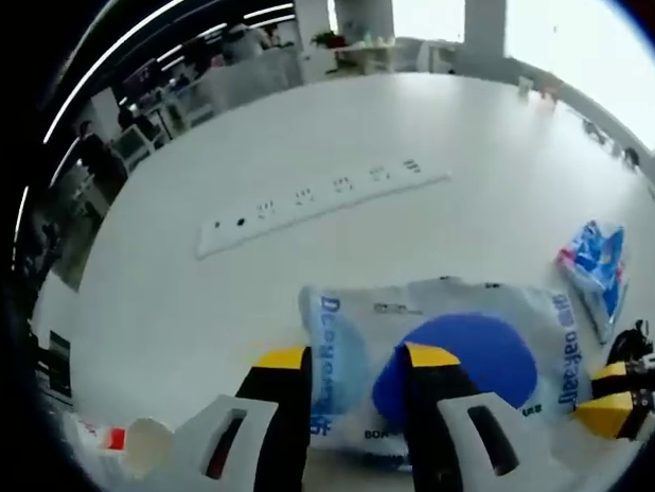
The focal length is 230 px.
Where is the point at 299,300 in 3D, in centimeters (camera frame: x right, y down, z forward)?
(-2.1, 4.1, 16.5)

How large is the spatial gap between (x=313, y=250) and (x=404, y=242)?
0.076m

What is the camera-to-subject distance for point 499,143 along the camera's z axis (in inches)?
10.02

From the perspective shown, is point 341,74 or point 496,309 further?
point 341,74

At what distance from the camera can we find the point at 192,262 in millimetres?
211

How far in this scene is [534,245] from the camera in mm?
147

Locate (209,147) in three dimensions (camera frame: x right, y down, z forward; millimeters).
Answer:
(-259, -209, 404)

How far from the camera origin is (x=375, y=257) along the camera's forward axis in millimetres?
175

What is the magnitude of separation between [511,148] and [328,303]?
0.364 metres

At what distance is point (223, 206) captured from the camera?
0.257 m

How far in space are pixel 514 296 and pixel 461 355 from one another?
0.061 m

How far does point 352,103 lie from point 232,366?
481 mm

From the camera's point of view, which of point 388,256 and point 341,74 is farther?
point 341,74

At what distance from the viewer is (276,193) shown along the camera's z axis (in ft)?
0.813

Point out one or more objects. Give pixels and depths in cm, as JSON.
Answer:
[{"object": "white table", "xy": [338, 128], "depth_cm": 32.5}]

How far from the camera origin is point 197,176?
0.330 m

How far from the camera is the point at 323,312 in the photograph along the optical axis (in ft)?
0.427

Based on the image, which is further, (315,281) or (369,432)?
(315,281)
